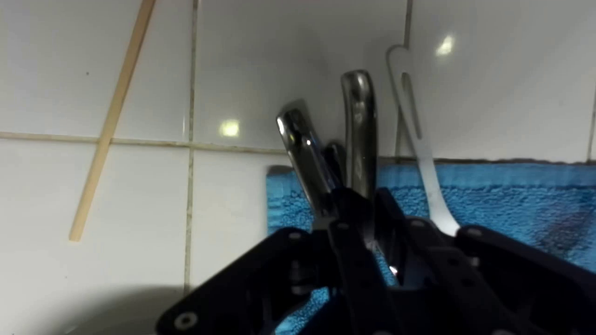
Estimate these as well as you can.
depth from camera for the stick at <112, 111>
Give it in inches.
It's about 6.9 in away.
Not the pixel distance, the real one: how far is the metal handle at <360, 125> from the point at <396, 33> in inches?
Best guess: 2.2 in.
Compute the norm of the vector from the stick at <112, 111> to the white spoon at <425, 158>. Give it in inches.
I get 6.5 in.
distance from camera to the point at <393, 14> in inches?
Its depth is about 7.0 in.
